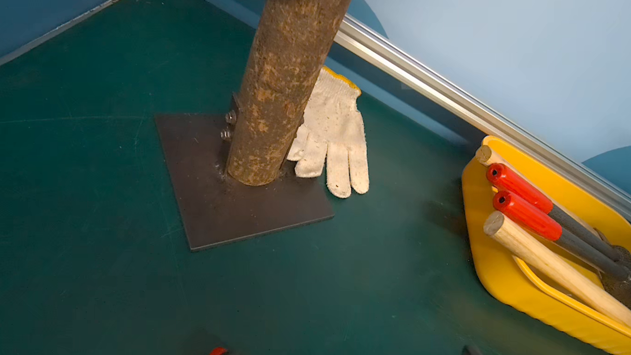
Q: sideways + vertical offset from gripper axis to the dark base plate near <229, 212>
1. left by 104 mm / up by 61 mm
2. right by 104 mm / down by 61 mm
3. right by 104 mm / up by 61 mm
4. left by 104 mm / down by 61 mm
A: 4
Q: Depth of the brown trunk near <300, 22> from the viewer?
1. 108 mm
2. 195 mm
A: 2
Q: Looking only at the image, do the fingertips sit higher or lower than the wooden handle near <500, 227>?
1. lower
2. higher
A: 1
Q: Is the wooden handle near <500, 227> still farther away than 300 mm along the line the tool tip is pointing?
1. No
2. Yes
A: 1
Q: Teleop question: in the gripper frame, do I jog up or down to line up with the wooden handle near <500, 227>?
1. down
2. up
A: 1
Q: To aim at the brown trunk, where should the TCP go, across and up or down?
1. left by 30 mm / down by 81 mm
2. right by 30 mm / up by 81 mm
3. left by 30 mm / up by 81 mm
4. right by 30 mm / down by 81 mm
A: 3
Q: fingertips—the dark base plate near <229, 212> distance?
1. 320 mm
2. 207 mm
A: 2
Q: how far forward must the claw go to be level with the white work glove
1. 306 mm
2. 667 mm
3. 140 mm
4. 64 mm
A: 1
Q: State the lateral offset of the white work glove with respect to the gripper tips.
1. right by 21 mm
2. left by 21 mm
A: 2
